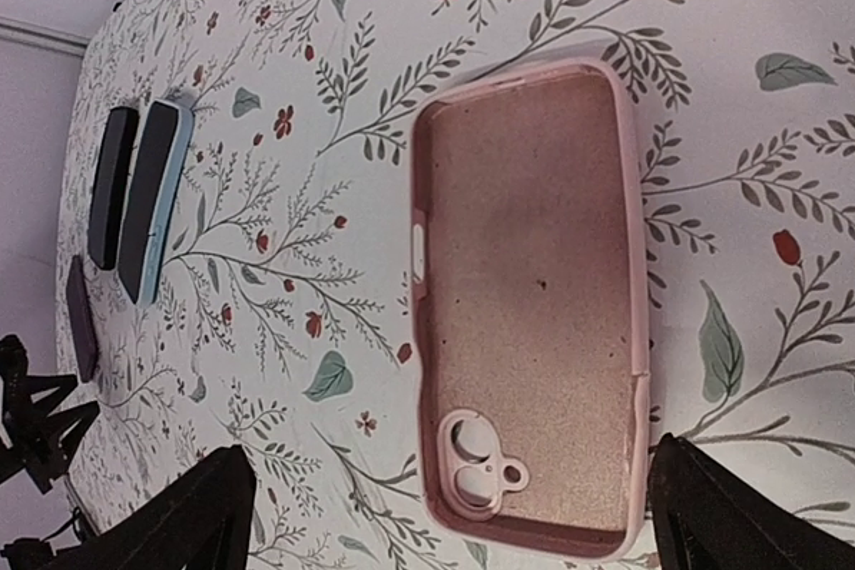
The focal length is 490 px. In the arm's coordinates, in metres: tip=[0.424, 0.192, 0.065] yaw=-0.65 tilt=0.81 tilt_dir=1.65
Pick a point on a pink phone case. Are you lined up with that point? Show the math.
Pink phone case: pixel (536, 318)
Going straight down, the gripper lands at: (551, 419)
Offset right in the image ≈ -0.004 m
Offset up in the image ≈ 0.031 m
Image right, in the arm's axes = (cos(yaw), sin(yaw)) = (cos(-0.65), sin(-0.65)) = (0.796, -0.605)
Image up, in the arm's axes = (-sin(yaw), cos(yaw)) = (0.605, 0.796)
Move = offset right × image right + offset up × image up = -0.004 × (0.796, -0.605) + 0.031 × (0.605, 0.796) = (0.016, 0.027) m
Target = tip + move = (0.424, 0.192) + (0.016, 0.027) = (0.440, 0.219) m
Length of the move = √(0.016² + 0.027²) = 0.031 m
Lined up (within 0.02 m)? 0.031 ≥ 0.02, so no
